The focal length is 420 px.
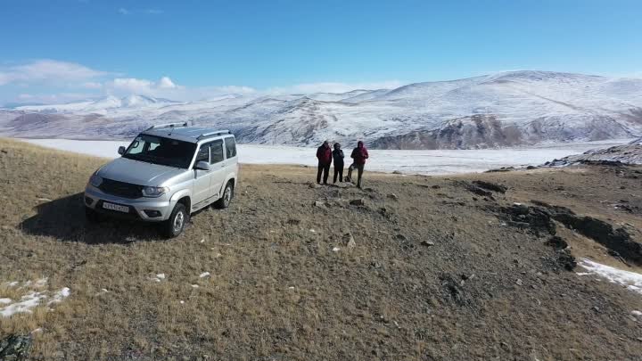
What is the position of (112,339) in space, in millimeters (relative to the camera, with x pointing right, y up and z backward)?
(-3259, -2484, -6547)

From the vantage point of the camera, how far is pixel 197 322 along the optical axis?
24.2ft

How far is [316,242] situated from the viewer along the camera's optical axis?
11.9 m

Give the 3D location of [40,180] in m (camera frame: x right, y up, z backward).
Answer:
(-8.84, 0.00, -13.18)

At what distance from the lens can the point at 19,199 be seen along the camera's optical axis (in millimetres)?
11305

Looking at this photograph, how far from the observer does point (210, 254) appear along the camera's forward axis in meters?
10.1

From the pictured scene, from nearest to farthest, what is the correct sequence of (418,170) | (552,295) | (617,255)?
(552,295), (617,255), (418,170)

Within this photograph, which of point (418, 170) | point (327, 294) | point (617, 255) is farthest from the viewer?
point (418, 170)

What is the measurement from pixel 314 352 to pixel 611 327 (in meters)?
8.09

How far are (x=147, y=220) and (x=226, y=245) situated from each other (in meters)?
2.12

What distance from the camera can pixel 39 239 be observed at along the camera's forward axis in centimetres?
942

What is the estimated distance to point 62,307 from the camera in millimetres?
6996

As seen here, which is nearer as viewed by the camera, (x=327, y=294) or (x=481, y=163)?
(x=327, y=294)

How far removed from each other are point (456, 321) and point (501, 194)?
17.5m

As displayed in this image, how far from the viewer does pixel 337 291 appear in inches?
371

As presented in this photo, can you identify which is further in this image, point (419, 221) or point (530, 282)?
point (419, 221)

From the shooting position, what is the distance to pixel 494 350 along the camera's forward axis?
837 centimetres

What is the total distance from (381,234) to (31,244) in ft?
30.4

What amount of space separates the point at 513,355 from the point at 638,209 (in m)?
22.3

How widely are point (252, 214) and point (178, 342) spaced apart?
689 centimetres

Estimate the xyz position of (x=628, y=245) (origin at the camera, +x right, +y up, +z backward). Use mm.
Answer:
(13174, -2792, -17938)

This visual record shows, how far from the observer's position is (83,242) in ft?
31.1

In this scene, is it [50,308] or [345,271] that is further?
[345,271]
